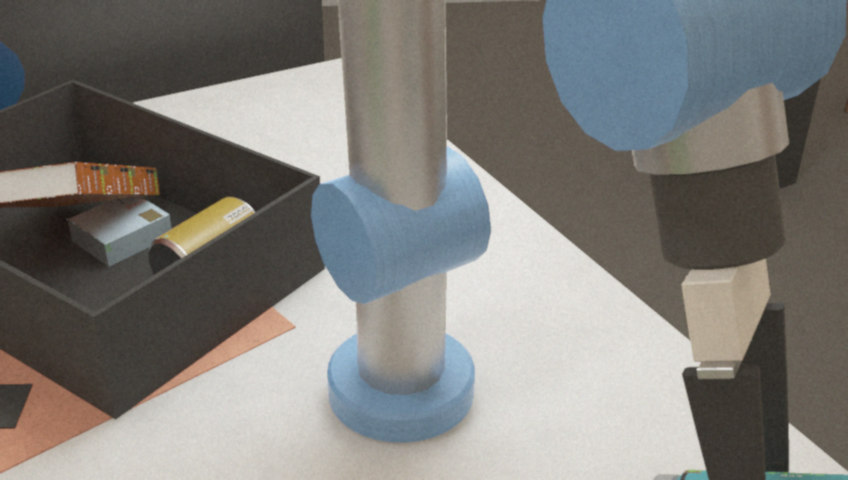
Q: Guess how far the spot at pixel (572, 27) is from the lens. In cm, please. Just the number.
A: 54.8
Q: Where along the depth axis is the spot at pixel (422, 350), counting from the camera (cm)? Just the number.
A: 93.1
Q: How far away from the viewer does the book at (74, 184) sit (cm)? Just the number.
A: 105.0
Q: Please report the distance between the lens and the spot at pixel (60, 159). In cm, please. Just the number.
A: 131.8
